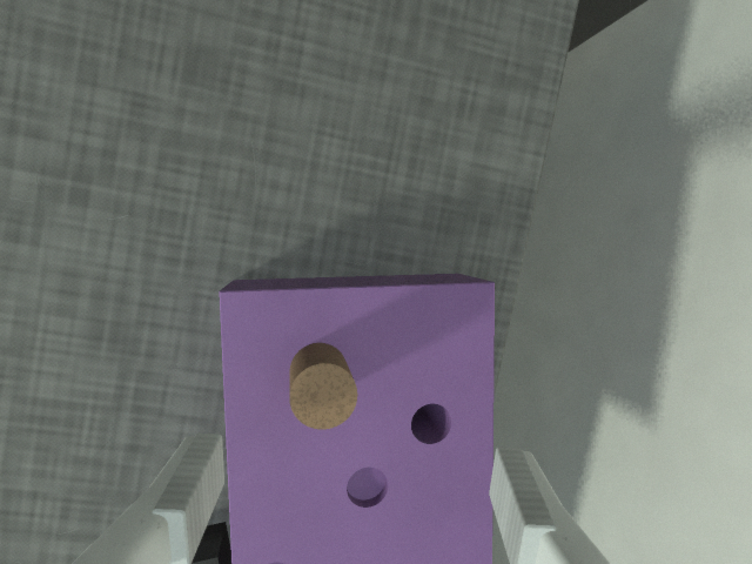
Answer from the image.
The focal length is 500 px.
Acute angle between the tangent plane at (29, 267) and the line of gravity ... 90°
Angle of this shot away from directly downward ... 11°
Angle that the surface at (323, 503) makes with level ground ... 0°
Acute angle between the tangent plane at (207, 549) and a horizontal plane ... 90°
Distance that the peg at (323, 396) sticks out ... 1.4 in
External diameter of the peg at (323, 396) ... 1.0 in
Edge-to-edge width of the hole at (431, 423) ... 0.7 in
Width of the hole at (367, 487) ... 0.7 in
